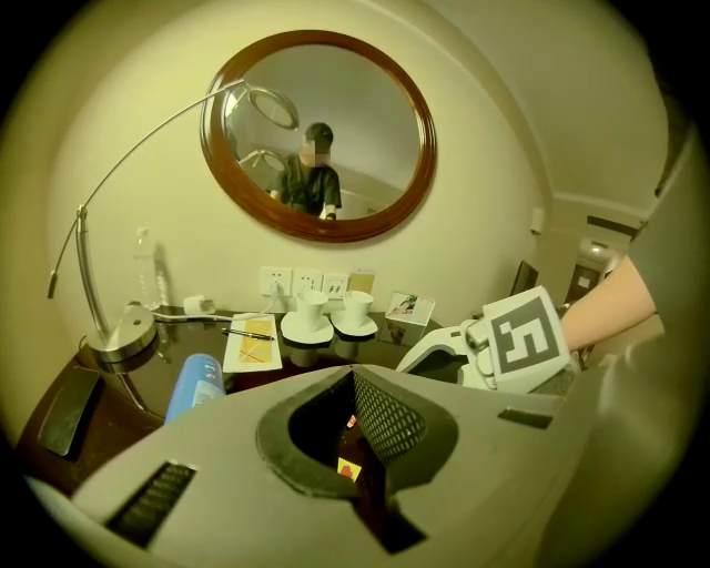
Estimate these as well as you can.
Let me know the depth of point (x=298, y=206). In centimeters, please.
about 42.7 cm
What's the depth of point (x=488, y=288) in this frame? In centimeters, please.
about 105.9 cm
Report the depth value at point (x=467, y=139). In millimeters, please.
about 600 mm
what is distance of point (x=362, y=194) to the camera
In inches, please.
about 19.3 in
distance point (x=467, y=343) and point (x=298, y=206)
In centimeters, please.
about 46.5 cm
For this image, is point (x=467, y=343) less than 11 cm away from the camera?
no
